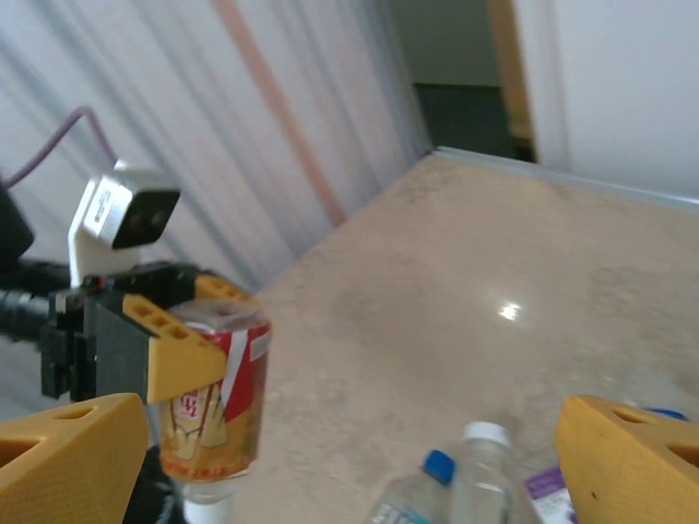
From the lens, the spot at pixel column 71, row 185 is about 65 cm away.
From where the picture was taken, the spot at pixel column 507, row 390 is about 47 cm away.
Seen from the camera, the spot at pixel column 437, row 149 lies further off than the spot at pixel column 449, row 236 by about 25 cm.
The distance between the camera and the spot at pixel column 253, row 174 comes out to 79 cm.
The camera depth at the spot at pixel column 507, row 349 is 51 cm.
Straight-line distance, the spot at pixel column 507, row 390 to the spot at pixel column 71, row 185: 67 cm.
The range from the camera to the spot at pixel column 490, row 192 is 74 cm.
